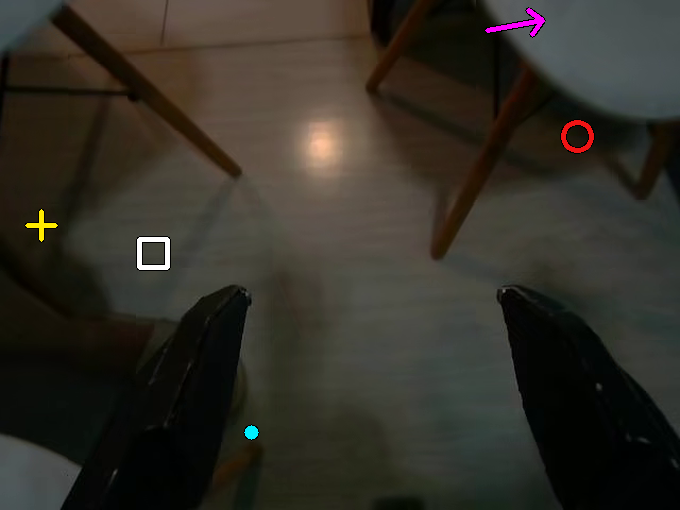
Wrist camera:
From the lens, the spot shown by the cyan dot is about sixty centimetres away.
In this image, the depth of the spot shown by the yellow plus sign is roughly seventy-eight centimetres.
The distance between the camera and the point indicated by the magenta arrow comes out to thirty-one centimetres.
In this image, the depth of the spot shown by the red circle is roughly seventy-eight centimetres.
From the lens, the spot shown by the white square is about seventy-three centimetres away.
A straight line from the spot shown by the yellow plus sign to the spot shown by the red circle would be ninety-eight centimetres long.
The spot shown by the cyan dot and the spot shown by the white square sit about thirty-four centimetres from each other.
